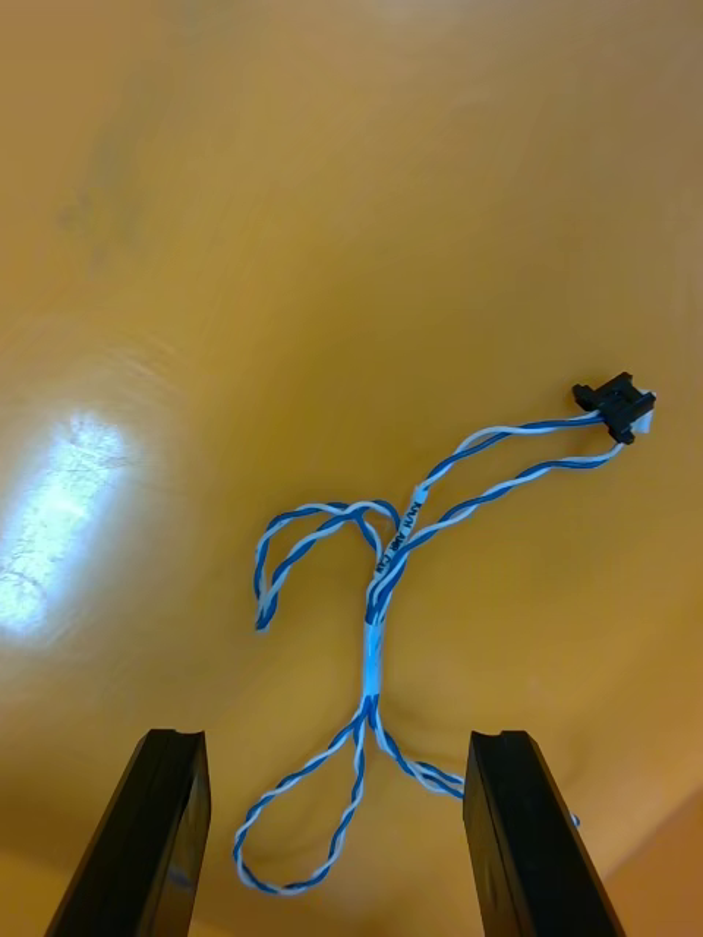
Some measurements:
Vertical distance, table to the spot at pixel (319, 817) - 0.0 cm
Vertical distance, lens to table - 11.2 cm
